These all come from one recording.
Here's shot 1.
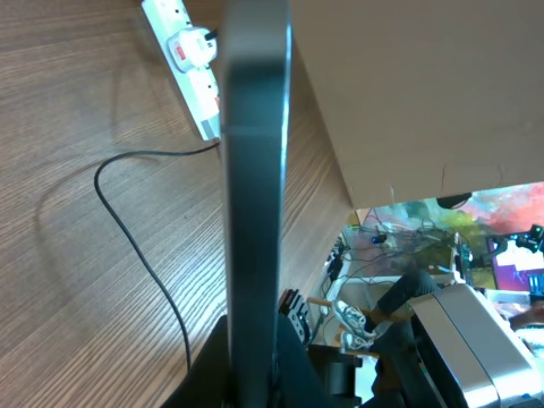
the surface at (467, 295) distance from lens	140 millimetres
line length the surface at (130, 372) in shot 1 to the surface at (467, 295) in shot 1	378 millimetres
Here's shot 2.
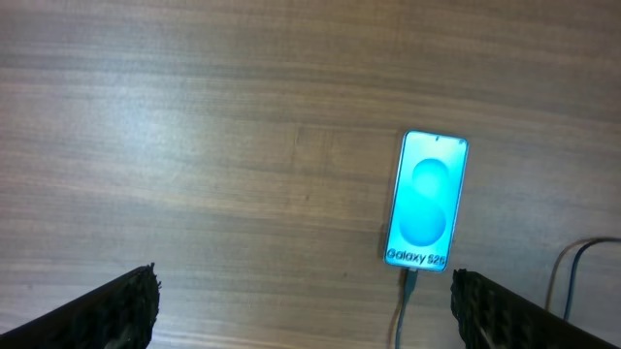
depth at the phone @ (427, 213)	336 millimetres
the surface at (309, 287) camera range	343 millimetres
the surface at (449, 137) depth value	332 millimetres
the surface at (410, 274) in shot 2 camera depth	344 millimetres
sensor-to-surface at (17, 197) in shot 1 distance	325 millimetres
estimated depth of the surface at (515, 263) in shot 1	2263 millimetres
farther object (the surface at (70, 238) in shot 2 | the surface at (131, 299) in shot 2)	The surface at (70, 238) in shot 2
